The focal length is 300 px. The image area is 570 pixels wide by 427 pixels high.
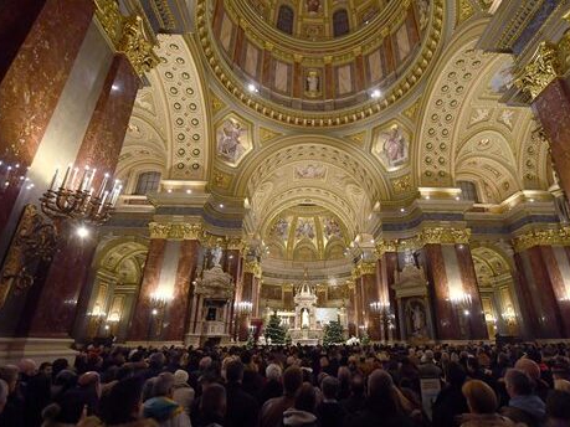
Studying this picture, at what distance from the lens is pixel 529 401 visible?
7.58 ft

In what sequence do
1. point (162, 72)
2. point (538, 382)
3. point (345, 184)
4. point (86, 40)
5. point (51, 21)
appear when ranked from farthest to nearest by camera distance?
point (345, 184)
point (162, 72)
point (86, 40)
point (51, 21)
point (538, 382)

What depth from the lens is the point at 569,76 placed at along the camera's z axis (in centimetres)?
567

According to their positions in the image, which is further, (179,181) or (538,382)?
(179,181)

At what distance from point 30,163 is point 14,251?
118 centimetres

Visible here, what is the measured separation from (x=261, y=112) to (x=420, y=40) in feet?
30.2

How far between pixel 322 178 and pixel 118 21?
19021 millimetres

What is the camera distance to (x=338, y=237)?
31.3 meters

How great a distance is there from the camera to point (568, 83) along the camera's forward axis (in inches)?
224

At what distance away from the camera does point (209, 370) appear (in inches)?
180

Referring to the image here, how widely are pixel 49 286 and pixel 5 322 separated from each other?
0.63 metres

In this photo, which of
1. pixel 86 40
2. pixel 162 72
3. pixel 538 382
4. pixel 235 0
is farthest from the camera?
pixel 235 0

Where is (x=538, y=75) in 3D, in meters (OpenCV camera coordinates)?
(5.70, -3.12, 6.13)

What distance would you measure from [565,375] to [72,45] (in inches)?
331

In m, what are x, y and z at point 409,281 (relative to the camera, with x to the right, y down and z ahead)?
(5.99, 3.24, 13.75)

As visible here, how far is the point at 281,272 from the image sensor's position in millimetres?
30917

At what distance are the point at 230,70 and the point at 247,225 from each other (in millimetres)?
8642

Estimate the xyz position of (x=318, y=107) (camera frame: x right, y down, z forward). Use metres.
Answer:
(2.23, -6.74, 18.88)

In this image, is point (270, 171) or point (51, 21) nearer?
point (51, 21)

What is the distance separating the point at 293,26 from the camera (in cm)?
2061

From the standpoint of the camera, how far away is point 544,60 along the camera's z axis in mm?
5922

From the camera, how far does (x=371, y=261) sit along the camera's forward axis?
1967 centimetres

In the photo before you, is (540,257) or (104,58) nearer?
(104,58)
